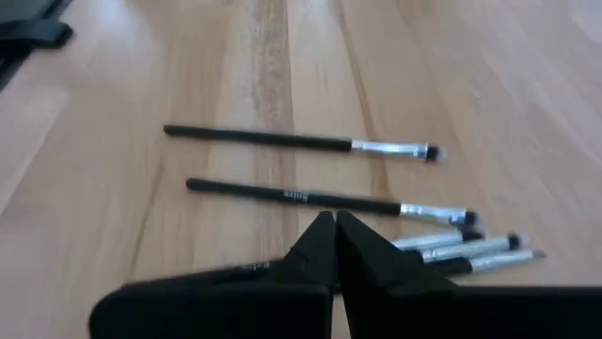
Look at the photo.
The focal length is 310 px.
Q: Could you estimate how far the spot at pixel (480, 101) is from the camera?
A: I'd say 19.0 centimetres.
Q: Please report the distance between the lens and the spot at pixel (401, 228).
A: Somewhere near 13.9 centimetres.
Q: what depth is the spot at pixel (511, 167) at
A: Estimated at 16.0 centimetres.
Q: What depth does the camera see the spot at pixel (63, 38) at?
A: I'd say 21.8 centimetres.
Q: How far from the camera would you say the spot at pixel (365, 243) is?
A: 7.7 centimetres or so.
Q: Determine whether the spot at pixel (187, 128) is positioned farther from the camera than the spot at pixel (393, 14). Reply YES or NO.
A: NO
